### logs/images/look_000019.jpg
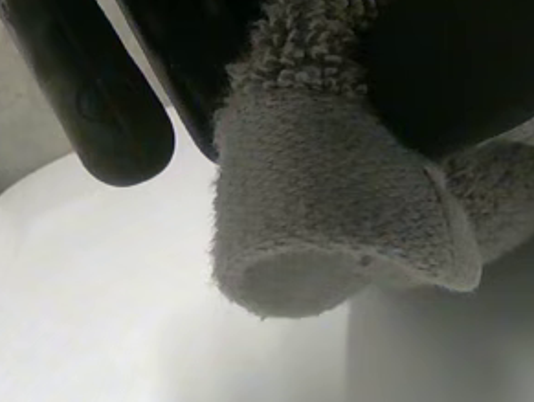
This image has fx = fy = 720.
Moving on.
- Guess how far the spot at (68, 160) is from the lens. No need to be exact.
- 663 millimetres or so.
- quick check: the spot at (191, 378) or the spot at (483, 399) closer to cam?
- That's the spot at (483, 399).
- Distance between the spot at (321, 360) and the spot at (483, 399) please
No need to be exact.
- About 67 millimetres, straight-line.
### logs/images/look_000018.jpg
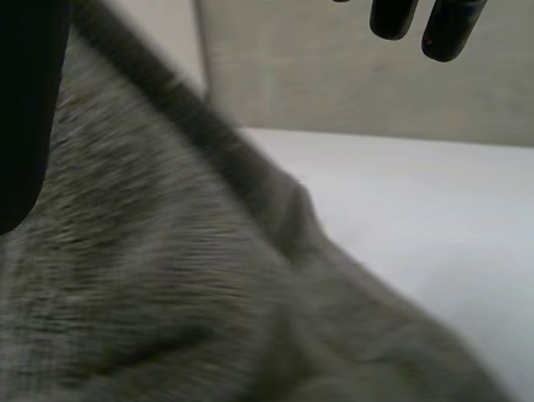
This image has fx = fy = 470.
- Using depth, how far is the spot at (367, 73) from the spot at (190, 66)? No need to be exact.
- roughly 366 millimetres
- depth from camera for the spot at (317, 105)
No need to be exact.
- That's 743 millimetres.
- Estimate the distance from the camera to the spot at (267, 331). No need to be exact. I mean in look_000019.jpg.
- Approximately 288 millimetres.
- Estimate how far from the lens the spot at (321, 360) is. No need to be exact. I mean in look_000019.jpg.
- I'd estimate 255 millimetres.
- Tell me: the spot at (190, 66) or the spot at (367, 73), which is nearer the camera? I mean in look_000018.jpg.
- The spot at (367, 73) is closer to the camera.
